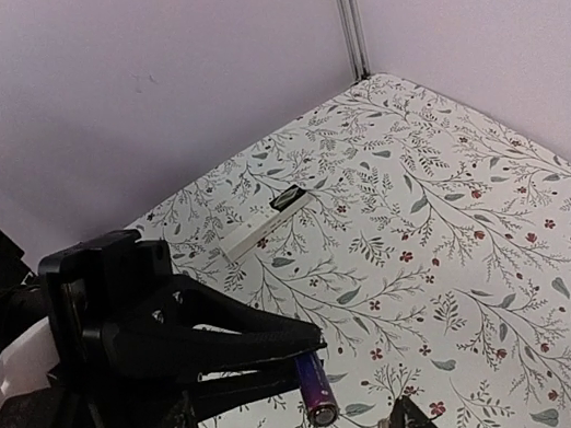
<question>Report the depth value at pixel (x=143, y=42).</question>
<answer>56.3 centimeters</answer>
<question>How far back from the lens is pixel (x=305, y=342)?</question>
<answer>13.5 centimeters</answer>
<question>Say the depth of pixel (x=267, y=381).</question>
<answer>13.3 centimeters</answer>
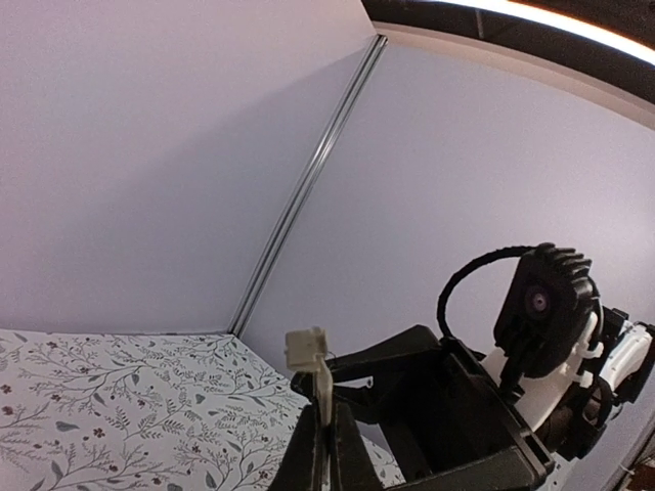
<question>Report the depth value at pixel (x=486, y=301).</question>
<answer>67.3 centimeters</answer>
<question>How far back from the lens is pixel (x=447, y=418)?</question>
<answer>15.8 centimeters</answer>
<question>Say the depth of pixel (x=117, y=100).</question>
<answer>44.0 centimeters</answer>
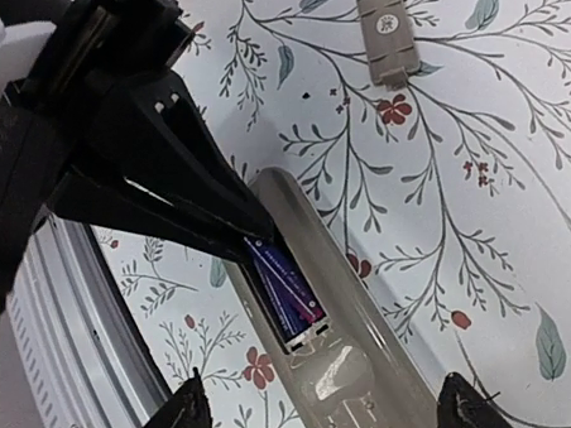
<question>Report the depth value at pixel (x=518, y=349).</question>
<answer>13.3 centimeters</answer>
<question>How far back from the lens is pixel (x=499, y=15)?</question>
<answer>15.8 centimeters</answer>
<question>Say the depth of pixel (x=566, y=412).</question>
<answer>11.8 centimeters</answer>
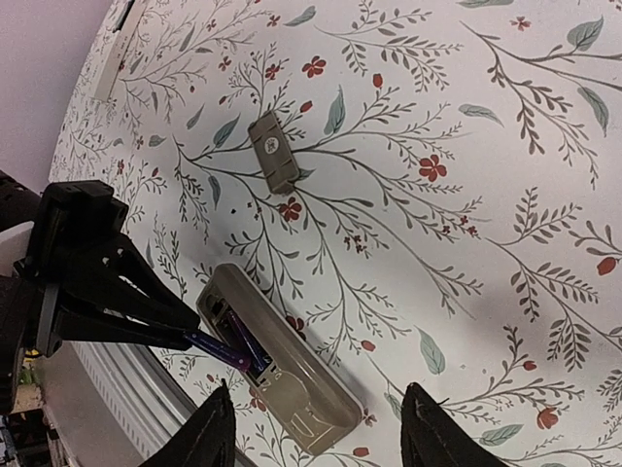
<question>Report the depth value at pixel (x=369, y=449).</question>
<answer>16.5 centimeters</answer>
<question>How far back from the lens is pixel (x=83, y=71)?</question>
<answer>47.0 centimeters</answer>
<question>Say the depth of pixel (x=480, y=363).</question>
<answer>14.0 centimeters</answer>
